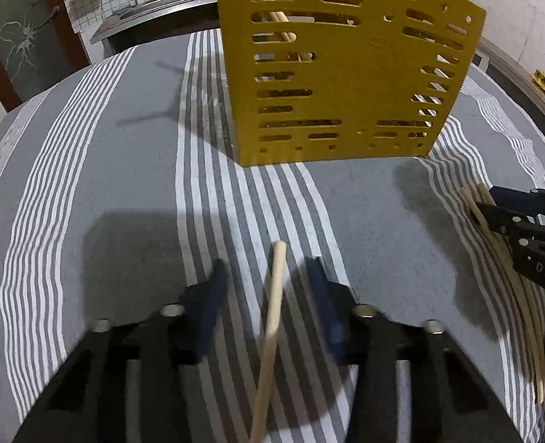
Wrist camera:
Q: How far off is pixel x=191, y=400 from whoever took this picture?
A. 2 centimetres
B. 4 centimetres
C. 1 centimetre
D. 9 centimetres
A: D.
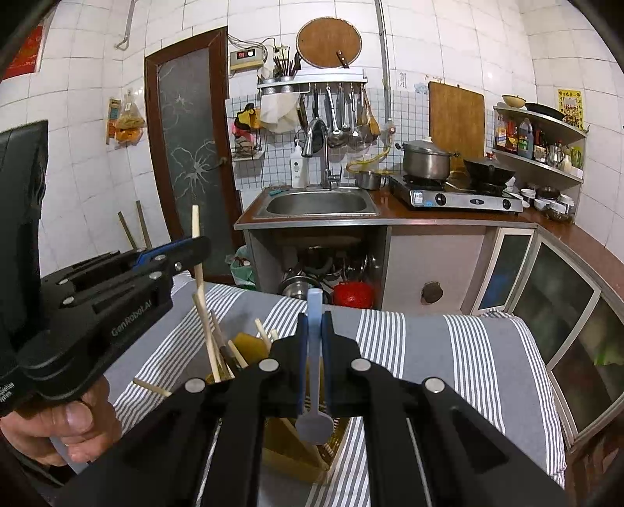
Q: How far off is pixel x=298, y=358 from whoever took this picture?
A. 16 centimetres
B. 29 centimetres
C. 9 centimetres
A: C.
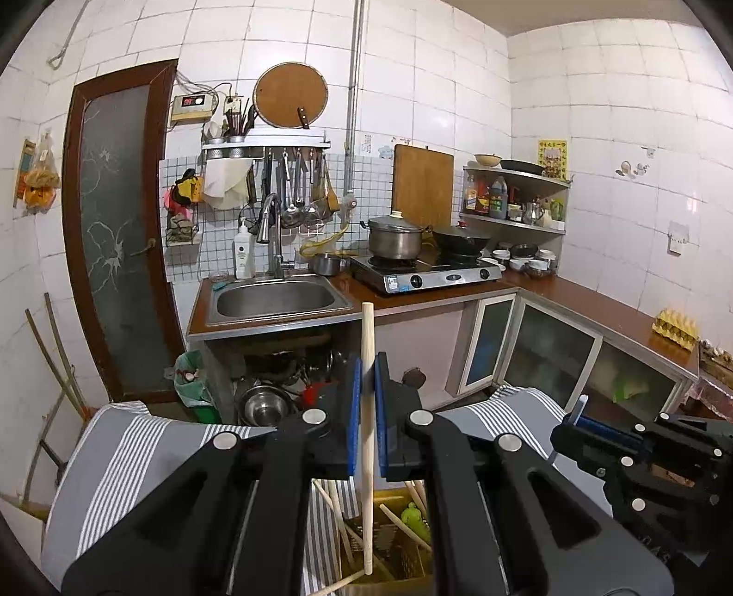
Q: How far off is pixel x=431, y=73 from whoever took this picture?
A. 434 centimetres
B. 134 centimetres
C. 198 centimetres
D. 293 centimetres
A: B.
